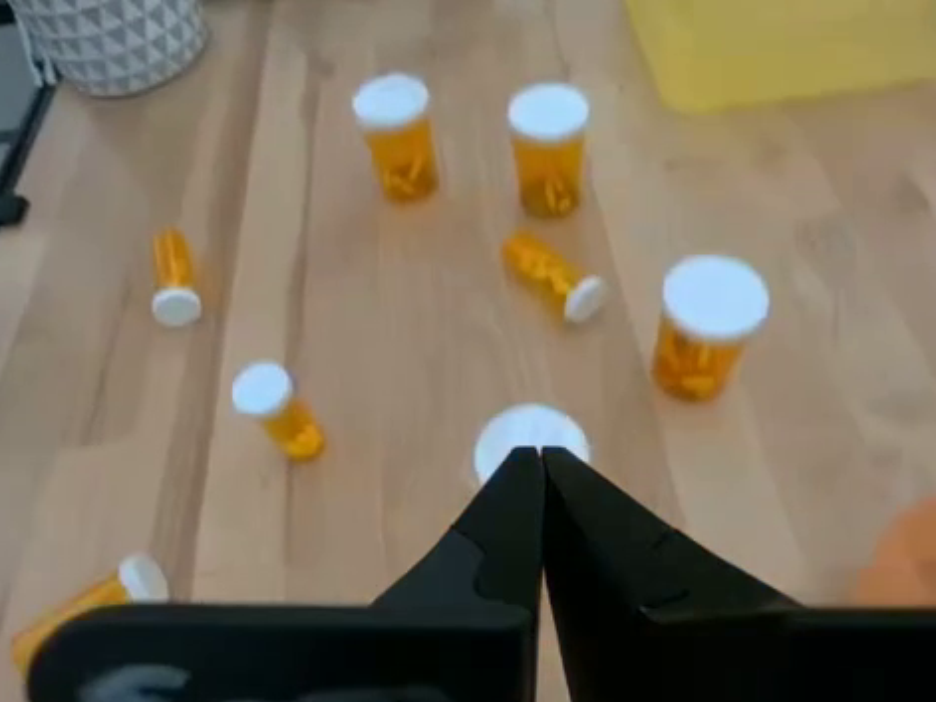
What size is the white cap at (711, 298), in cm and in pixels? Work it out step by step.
Actual span ≈ 4.3 cm
Edges: (664, 298), (768, 298)
Span in pixels = 768 - 664 = 104 px
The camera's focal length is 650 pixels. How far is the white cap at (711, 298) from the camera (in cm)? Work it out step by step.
Depth = focal length × actual span / span in pixels = 650 × 4.3 / 104 = 26.9 cm
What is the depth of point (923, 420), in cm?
30.7
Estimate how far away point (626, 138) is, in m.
0.431
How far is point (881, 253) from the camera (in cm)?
35.9
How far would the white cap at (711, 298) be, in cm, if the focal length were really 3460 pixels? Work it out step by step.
Depth = focal length × actual span / span in pixels = 3460 × 4.3 / 104 = 143.1 cm
